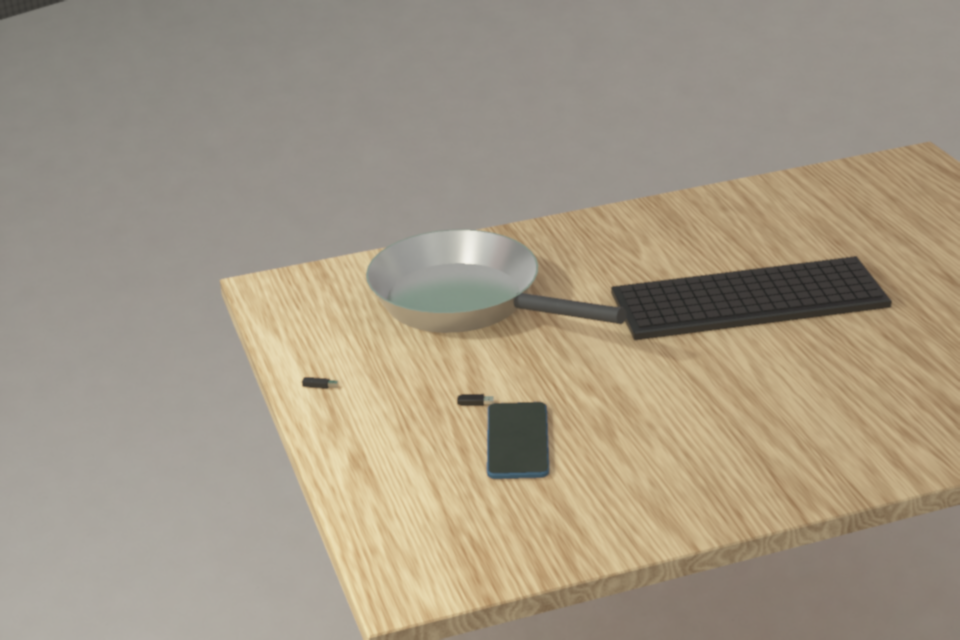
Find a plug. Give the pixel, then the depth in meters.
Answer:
[319, 383], 2.116 meters

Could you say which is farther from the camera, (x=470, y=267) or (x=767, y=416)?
(x=470, y=267)

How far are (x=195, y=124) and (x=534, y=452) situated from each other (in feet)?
8.93

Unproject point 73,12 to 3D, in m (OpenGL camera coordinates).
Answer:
(-1.304, 0.986, -5.280)

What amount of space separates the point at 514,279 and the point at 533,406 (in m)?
0.33

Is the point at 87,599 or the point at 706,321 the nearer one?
the point at 706,321

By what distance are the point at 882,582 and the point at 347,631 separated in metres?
0.88

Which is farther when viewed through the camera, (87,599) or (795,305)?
(87,599)

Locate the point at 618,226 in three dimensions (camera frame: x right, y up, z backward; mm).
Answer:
(208, 140, -2472)

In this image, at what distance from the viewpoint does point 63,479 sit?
10.055ft

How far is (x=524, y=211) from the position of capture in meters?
3.93

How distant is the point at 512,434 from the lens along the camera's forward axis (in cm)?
199.9

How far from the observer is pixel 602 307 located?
212.8 centimetres

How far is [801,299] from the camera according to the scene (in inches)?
87.74

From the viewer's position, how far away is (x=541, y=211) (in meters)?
3.92

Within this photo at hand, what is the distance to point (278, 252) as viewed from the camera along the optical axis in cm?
380.3

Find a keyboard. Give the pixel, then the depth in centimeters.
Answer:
(749, 297), 224.0 centimeters

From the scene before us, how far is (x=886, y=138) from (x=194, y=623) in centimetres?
232.2

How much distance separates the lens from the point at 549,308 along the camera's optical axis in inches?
85.87
